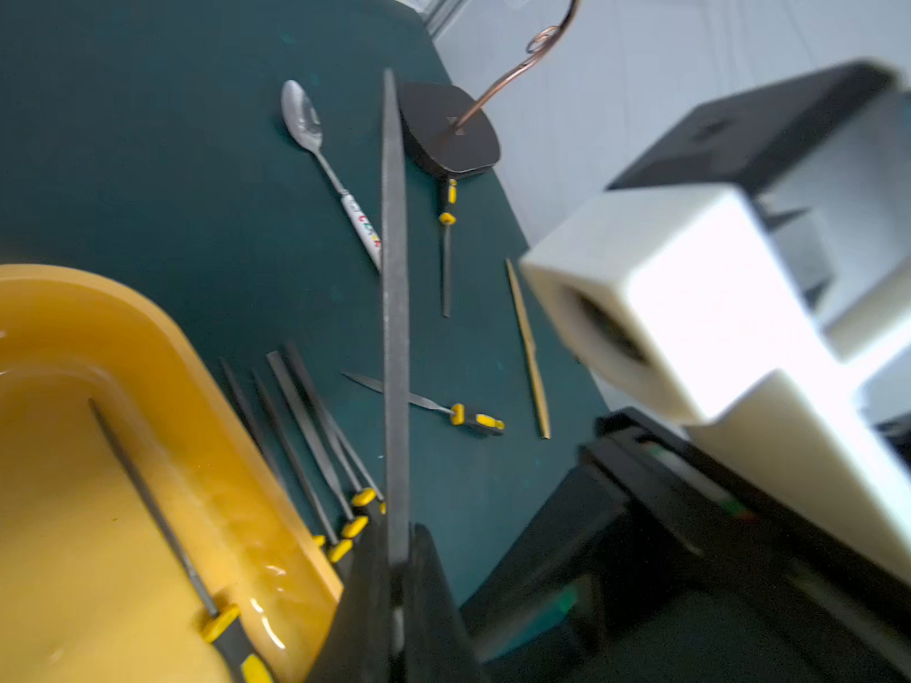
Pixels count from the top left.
I can touch the storage box located at 124,296 with my fingertips by moving 109 mm to the left, 32 mm up and 78 mm forward.
